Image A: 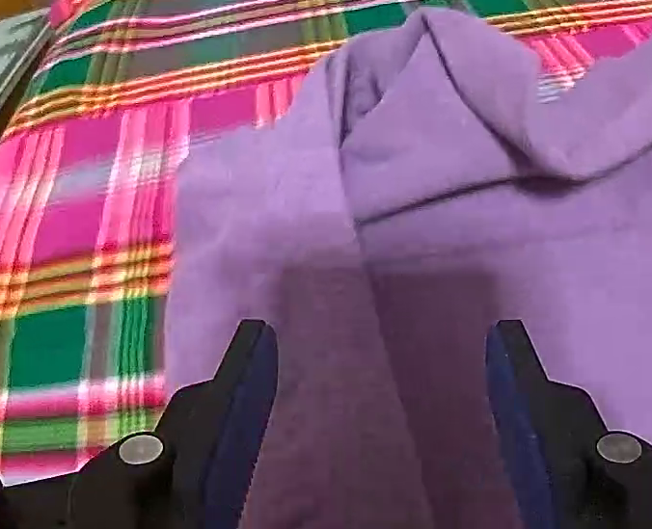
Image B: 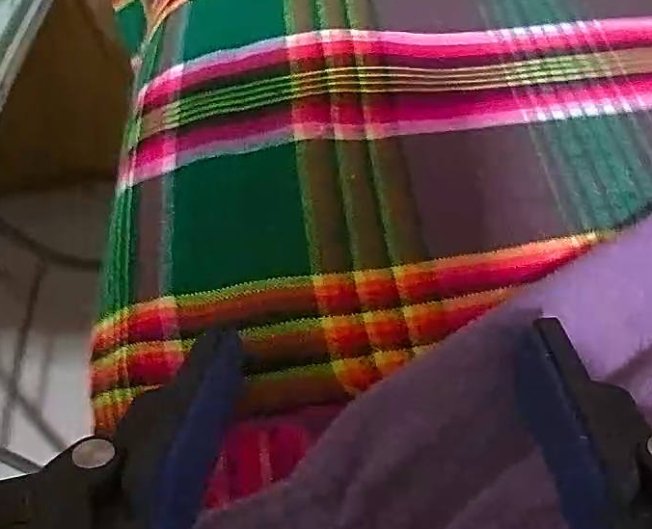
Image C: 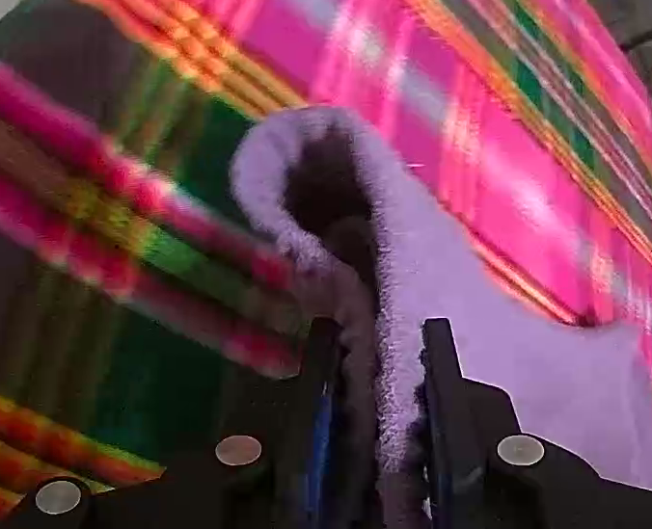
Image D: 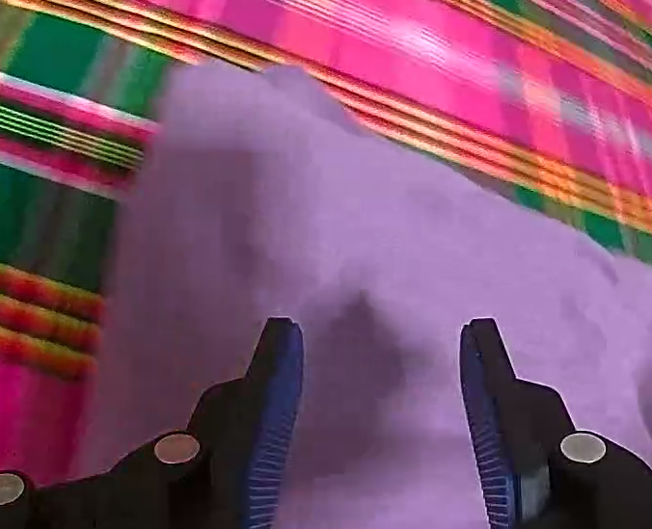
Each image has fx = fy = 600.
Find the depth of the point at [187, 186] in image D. 18.9 centimeters
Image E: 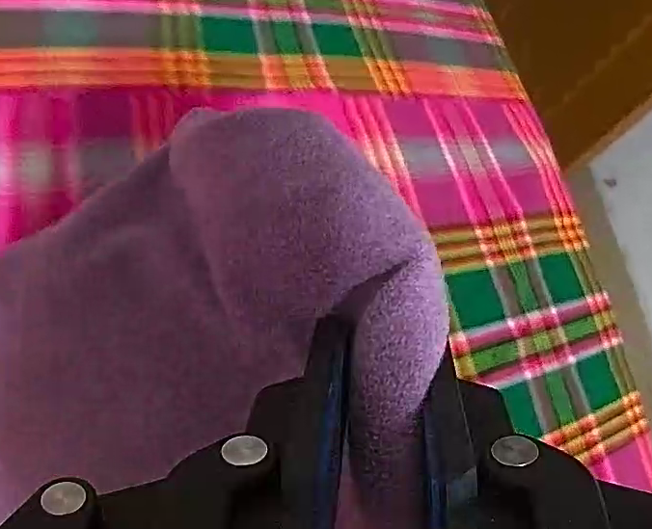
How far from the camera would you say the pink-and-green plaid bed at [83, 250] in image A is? 25.6 centimeters
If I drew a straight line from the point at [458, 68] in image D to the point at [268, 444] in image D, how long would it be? 28.9 centimeters
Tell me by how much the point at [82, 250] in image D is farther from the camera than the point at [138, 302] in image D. 2.7 centimeters
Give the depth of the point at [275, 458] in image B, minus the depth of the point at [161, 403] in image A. -8.1 centimeters
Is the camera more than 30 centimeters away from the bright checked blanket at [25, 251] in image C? no
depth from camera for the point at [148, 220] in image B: 15.2 centimeters
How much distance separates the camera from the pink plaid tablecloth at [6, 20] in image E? 30.5 centimeters
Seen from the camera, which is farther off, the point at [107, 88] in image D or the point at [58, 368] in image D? the point at [107, 88] in image D
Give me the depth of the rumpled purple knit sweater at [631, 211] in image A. 21.0 centimeters
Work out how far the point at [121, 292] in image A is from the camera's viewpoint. 23.8 centimeters
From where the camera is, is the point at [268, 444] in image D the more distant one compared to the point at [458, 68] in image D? no
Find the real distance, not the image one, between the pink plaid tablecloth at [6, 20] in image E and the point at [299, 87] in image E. 19.6 centimeters
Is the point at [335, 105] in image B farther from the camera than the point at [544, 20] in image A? no
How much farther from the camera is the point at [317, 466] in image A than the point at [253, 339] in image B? 2.0 centimeters
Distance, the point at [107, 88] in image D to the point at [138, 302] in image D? 10.5 centimeters
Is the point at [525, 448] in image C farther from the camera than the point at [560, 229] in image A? no
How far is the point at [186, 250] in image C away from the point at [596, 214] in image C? 32.3 centimeters
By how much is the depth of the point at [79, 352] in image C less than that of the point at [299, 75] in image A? 16.9 centimeters
